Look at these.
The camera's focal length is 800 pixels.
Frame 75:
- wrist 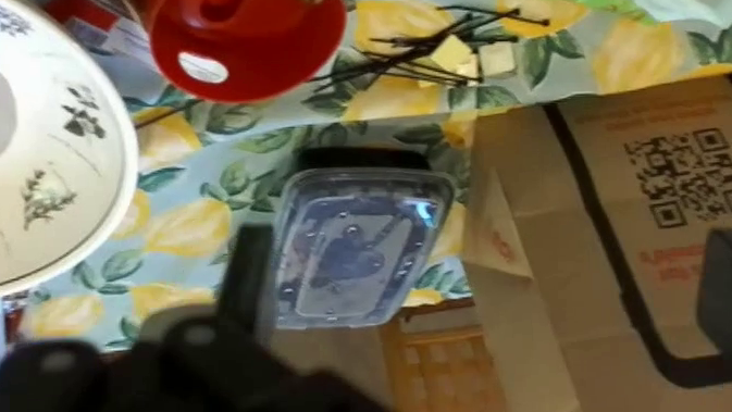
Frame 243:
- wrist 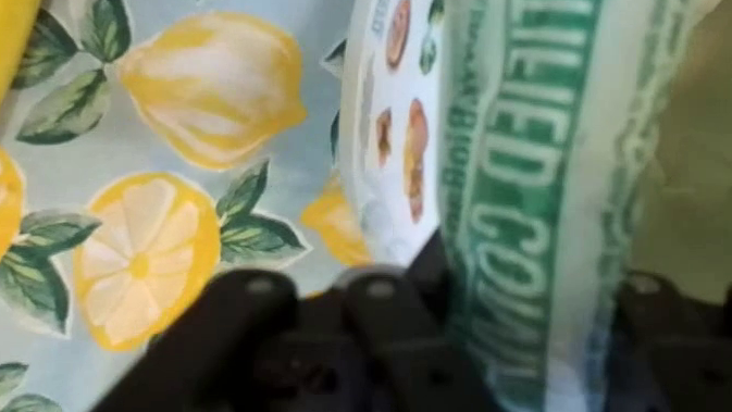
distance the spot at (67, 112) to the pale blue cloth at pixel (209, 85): 6 cm
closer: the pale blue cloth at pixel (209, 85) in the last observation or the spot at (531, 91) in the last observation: the spot at (531, 91) in the last observation
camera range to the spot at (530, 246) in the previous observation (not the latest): 61 cm
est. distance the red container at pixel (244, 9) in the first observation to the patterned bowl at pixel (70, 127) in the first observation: 16 cm
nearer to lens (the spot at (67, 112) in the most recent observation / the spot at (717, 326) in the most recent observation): the spot at (717, 326) in the most recent observation
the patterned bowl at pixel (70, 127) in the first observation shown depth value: 57 cm
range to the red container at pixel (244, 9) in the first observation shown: 53 cm
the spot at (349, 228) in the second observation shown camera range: 39 cm
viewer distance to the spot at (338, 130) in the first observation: 65 cm
